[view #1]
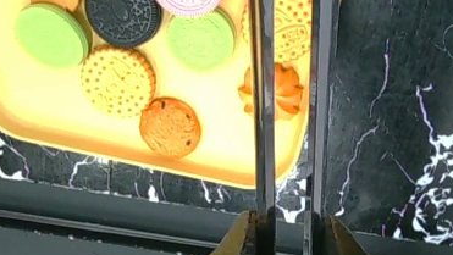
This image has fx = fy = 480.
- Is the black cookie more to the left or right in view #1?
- Left
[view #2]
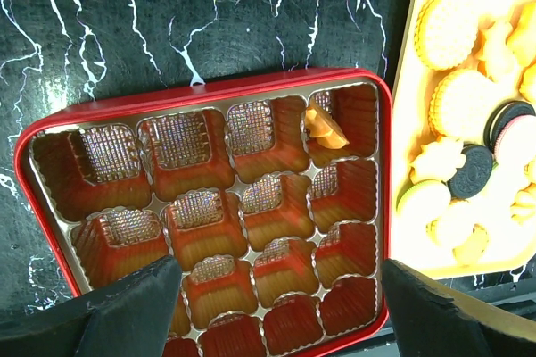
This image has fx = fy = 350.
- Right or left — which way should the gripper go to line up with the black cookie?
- Right
